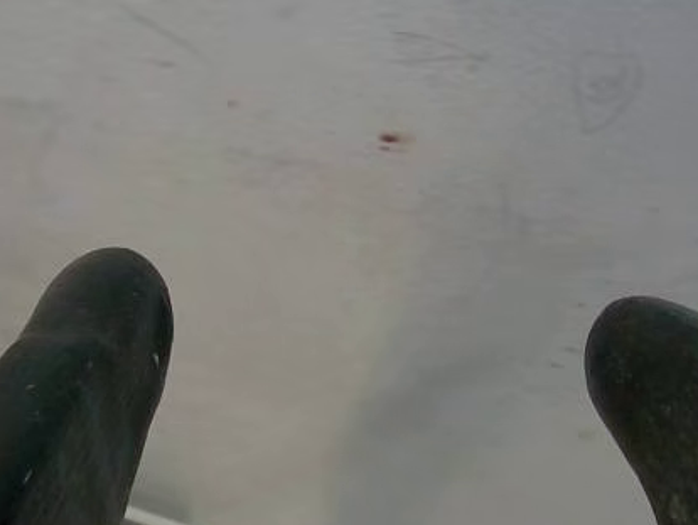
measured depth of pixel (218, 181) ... 43.5 cm
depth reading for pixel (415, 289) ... 45.0 cm
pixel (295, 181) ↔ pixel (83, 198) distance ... 16.2 cm
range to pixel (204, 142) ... 41.8 cm
